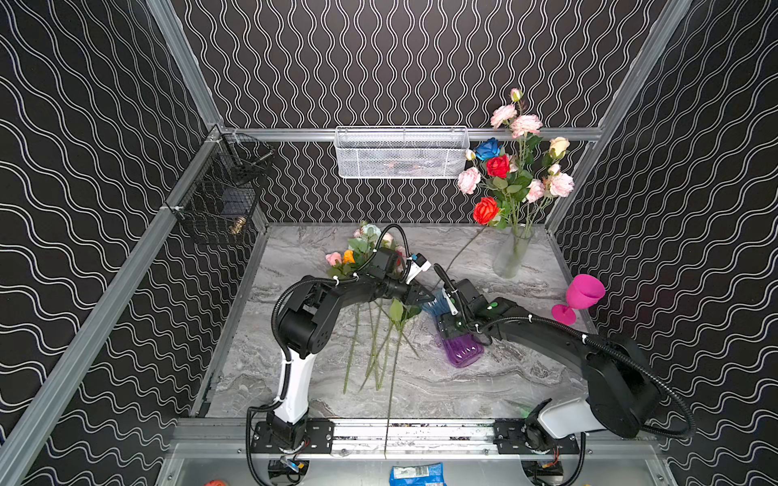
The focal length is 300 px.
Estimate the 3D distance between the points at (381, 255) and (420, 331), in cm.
29.1
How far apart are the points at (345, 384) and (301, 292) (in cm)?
39.1
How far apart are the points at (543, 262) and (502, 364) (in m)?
0.440
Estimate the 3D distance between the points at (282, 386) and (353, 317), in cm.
37.9
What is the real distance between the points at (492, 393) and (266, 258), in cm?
88.7
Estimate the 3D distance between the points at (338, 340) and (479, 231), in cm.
67.5
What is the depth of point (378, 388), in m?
0.834
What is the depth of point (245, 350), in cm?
90.1
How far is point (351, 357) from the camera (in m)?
0.890
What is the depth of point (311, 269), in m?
1.084
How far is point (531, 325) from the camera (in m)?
0.564
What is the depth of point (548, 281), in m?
1.052
